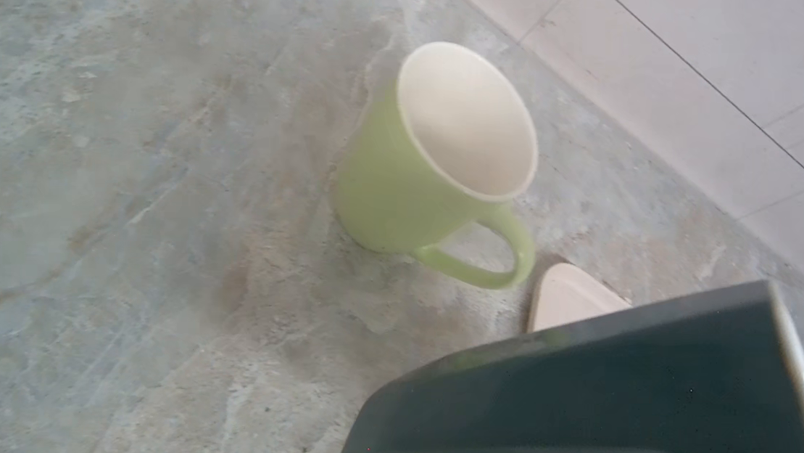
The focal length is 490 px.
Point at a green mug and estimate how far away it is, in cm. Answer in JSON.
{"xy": [413, 162], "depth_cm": 22.1}
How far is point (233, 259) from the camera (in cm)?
26.0
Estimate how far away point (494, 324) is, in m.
0.324
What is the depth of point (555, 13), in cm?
47.2
